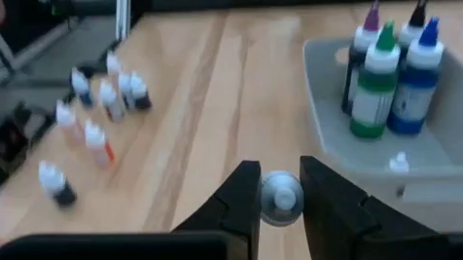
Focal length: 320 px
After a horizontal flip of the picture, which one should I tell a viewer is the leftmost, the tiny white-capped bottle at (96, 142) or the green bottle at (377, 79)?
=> the green bottle
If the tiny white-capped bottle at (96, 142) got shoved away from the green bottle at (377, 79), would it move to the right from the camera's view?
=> no
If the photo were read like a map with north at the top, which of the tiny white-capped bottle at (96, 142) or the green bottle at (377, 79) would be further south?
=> the tiny white-capped bottle
